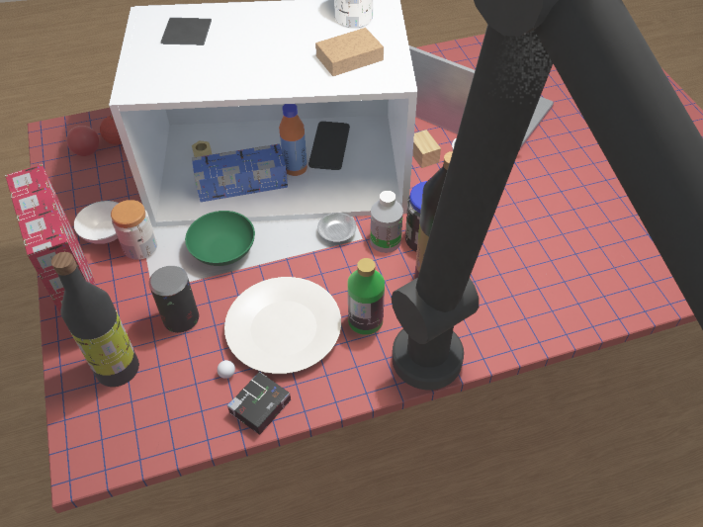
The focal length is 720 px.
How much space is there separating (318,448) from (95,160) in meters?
1.000

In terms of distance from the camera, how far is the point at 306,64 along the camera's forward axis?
131.3 cm

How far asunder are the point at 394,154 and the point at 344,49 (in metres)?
0.348

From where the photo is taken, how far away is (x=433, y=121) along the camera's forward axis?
1669mm

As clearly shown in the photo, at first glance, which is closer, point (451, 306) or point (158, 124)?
point (451, 306)

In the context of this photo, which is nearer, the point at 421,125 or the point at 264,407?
the point at 264,407

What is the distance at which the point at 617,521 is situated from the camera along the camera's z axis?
192.2 cm

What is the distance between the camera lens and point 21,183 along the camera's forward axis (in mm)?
1196

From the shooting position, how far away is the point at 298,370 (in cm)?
125.0

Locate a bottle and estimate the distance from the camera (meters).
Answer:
[293,140], 1.481 meters

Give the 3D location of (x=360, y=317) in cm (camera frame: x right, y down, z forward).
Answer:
(1.6, 9.6, 127.8)

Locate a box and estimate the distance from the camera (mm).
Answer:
[349,51], 1285 mm

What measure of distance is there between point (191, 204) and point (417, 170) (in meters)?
0.491

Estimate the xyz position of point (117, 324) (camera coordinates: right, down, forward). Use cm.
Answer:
(-37.6, 9.8, 116.6)

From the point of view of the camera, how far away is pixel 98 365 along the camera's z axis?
1.199 m

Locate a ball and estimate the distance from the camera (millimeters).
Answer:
[225, 369], 1242 millimeters

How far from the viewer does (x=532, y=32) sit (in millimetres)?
655

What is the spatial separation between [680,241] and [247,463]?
5.488ft

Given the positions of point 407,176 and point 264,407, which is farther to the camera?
point 407,176

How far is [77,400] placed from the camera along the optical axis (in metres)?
1.239
